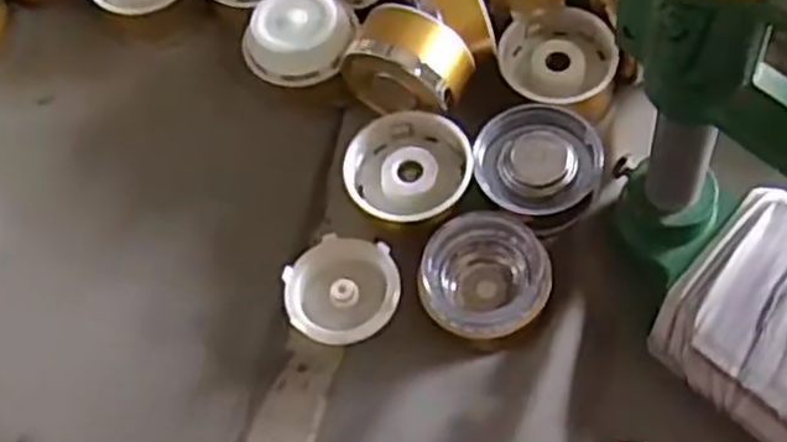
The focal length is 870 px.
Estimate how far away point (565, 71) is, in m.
0.491
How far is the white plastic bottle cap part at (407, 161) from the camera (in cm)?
48.6
